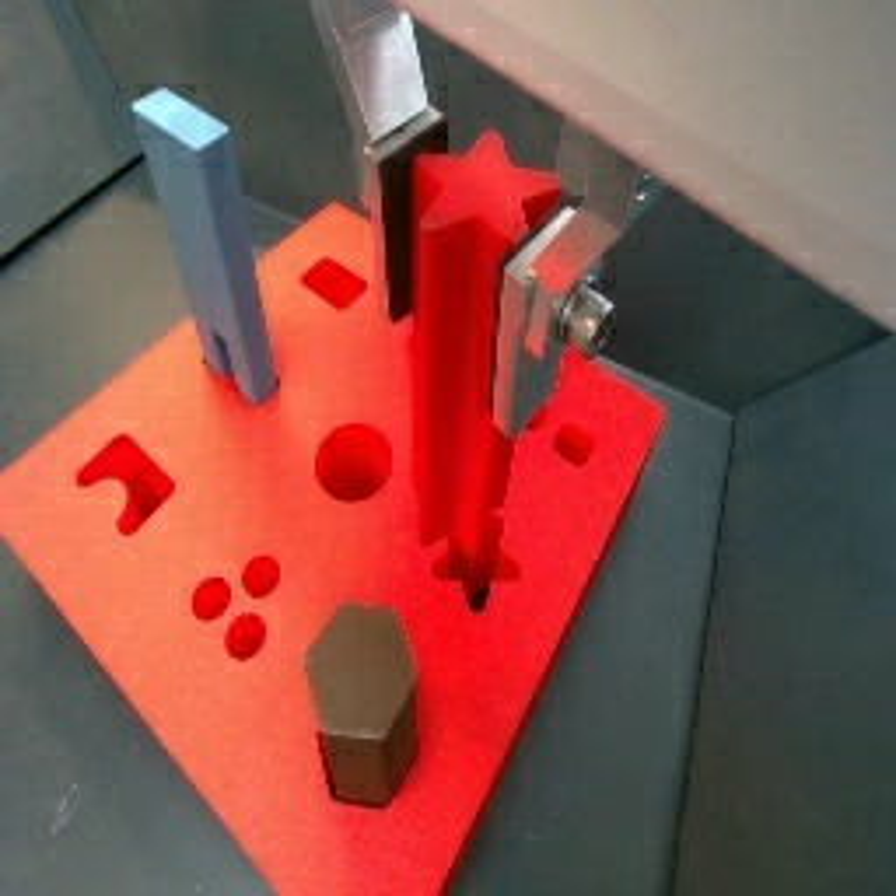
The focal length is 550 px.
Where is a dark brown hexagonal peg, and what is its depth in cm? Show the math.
Location: (365, 705)
Opposite edges: (316, 705), (414, 705)
Span in pixels = 414 - 316 = 98 px
True span ≈ 2.7 cm
Depth = focal length × true span / span in pixels = 550 × 2.7 / 98 = 15.2 cm
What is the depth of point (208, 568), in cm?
22.4
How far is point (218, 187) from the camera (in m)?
0.204
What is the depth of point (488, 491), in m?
0.168
